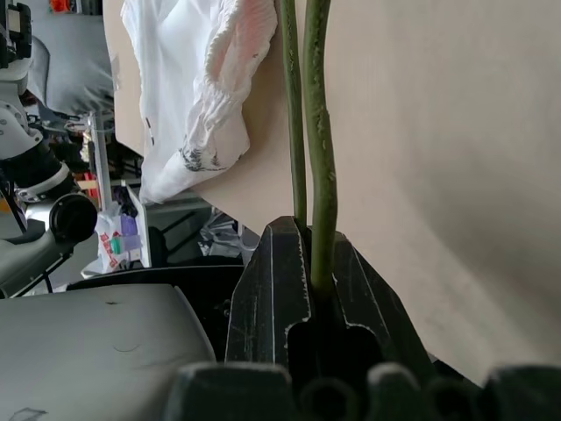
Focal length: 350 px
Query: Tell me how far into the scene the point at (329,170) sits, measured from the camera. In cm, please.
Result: 6.2 cm
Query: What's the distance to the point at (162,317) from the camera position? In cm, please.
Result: 30.7 cm
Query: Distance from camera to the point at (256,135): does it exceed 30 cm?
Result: no
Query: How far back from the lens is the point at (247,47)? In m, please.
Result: 0.185 m
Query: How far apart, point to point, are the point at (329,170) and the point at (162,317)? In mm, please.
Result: 288 mm
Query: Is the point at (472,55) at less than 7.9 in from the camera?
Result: yes
